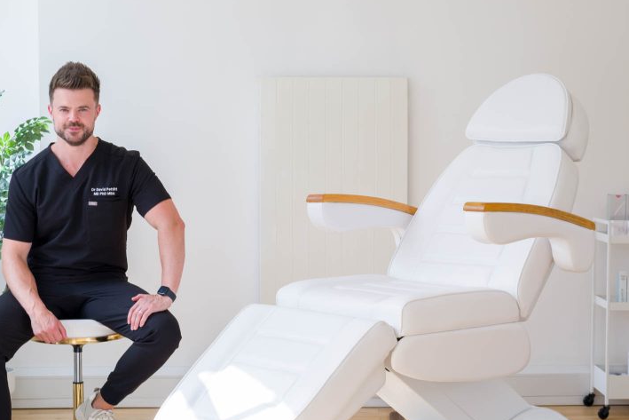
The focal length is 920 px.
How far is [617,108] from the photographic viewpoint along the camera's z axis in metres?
3.67

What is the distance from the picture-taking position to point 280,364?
2.21 m

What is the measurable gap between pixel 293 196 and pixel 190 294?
22.2 inches

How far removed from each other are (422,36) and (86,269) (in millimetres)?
1652

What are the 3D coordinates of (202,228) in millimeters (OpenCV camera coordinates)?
(-441, 74, 3639)

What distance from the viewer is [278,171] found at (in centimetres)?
359

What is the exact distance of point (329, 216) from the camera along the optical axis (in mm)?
2680

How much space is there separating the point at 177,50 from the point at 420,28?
953 mm

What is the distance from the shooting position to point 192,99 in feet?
11.9

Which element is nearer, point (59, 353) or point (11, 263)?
point (11, 263)

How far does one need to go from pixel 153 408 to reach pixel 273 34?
1.54 meters

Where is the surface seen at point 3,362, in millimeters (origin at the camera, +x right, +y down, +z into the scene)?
(-858, 421, 2534)

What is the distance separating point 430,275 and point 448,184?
33cm

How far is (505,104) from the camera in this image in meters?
2.82

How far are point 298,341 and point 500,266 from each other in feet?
2.13

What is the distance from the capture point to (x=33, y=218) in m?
2.77

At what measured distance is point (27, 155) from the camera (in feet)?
11.7

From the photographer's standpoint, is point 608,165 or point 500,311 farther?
point 608,165

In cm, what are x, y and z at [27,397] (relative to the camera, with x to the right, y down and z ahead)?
(-112, 73, 358)

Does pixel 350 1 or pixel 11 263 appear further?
pixel 350 1

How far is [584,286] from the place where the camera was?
3694 mm
